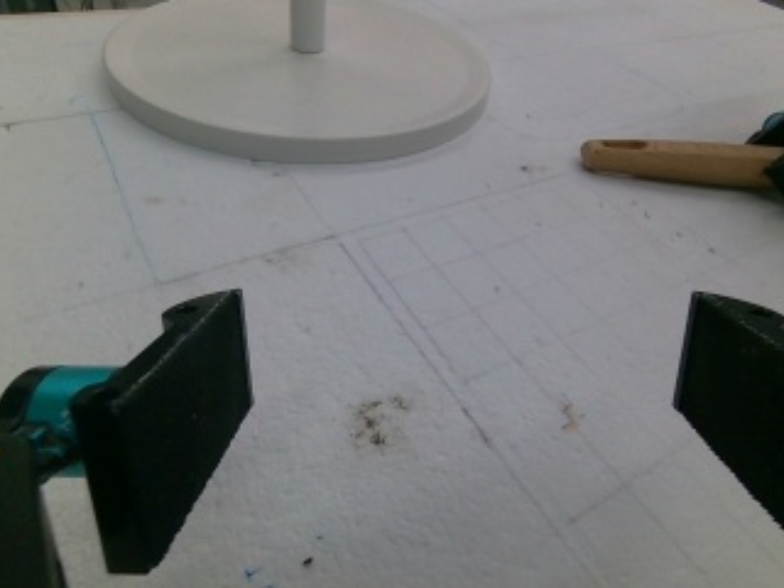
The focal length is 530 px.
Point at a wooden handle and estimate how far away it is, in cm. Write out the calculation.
Position in the image: (716, 165)
Edges: (583, 157), (764, 167)
Apparent span = sqrt((764 - 583)^2 + (167 - 157)^2) = 181 px
Physical span: about 8.8 cm
Distance from the camera = focal length * physical span / apparent span = 530 * 8.8 / 181 = 25.8 cm
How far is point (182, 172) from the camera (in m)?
0.222
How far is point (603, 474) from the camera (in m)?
0.145
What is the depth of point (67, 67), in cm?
27.5
